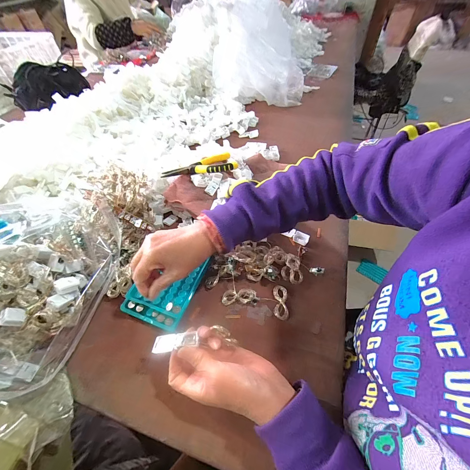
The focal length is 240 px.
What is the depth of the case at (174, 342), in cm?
28.6
